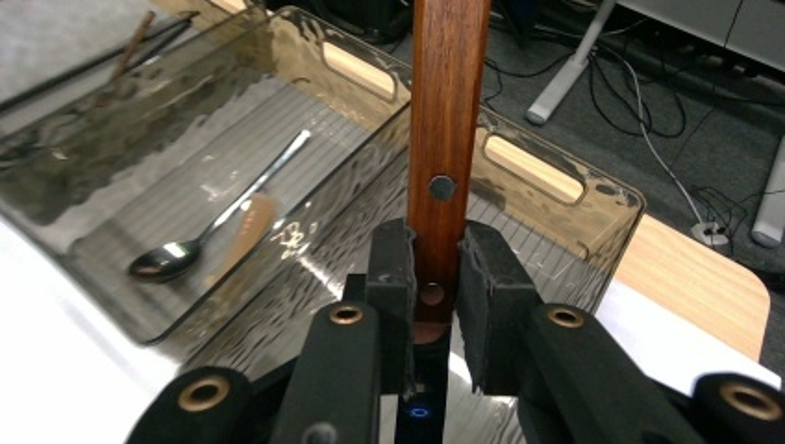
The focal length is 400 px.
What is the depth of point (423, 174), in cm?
8.6
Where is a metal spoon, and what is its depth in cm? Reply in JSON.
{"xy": [165, 263], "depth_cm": 28.0}
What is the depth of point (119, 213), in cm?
31.9
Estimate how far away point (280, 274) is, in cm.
22.3
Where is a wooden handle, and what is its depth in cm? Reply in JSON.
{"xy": [450, 21], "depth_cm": 7.5}
